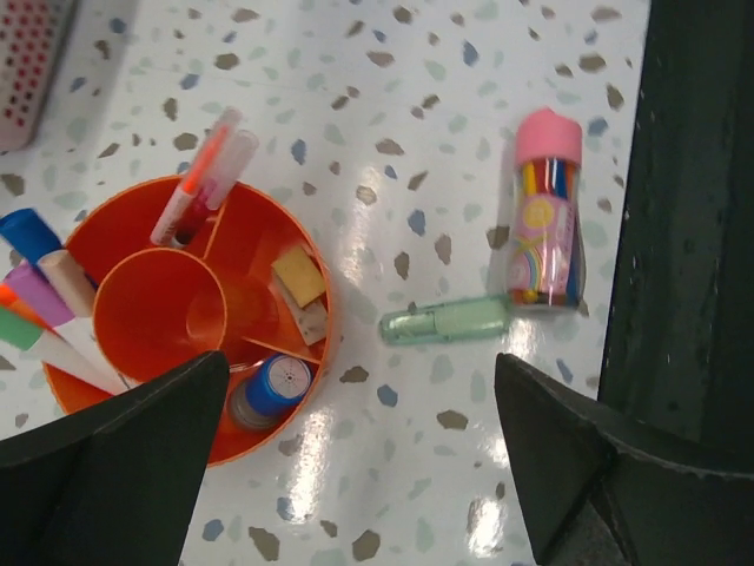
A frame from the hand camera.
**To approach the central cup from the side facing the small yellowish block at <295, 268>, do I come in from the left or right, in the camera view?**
Right

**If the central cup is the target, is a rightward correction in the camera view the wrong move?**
Yes

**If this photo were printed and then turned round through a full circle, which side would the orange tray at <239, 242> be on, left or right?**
Left

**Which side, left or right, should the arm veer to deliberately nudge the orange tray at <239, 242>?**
Left

